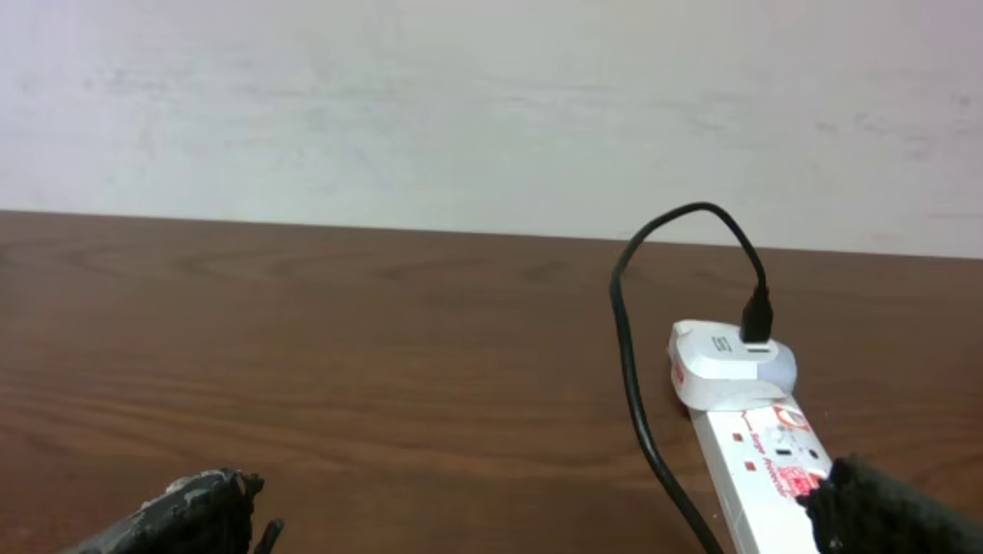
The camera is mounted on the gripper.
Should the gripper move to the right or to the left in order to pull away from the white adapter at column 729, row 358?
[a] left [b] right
[a] left

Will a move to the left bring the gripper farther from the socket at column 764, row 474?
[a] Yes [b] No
[a] Yes

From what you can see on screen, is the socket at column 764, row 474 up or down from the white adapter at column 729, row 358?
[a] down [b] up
[a] down

